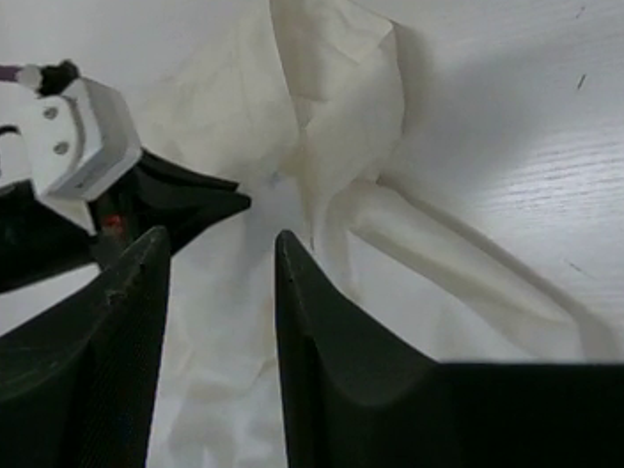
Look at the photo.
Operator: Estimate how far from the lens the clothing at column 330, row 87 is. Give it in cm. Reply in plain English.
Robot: The clothing at column 330, row 87 is at a depth of 47.4cm.
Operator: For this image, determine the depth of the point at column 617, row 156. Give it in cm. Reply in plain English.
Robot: The camera sees the point at column 617, row 156 at a depth of 36.2cm.
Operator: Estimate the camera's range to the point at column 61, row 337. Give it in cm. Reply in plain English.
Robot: Measured from the camera, the point at column 61, row 337 is 8.7cm away.
